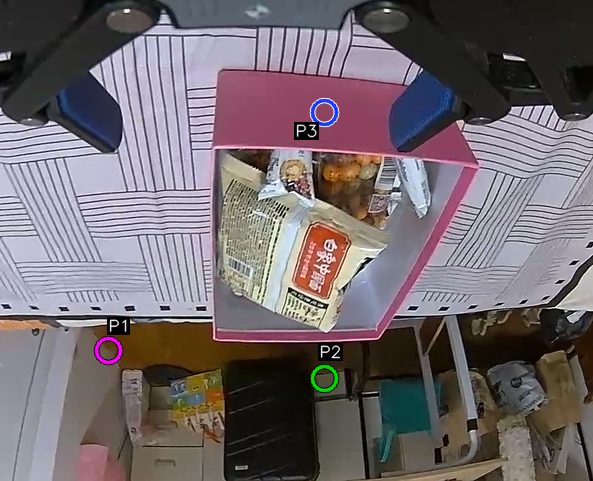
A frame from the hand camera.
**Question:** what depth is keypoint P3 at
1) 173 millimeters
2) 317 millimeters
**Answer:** 2)

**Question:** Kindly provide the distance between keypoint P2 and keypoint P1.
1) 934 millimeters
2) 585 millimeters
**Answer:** 1)

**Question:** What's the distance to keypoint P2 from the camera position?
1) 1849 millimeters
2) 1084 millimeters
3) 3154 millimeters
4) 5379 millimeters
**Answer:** 1)

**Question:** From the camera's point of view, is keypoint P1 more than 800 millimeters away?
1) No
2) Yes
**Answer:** 2)

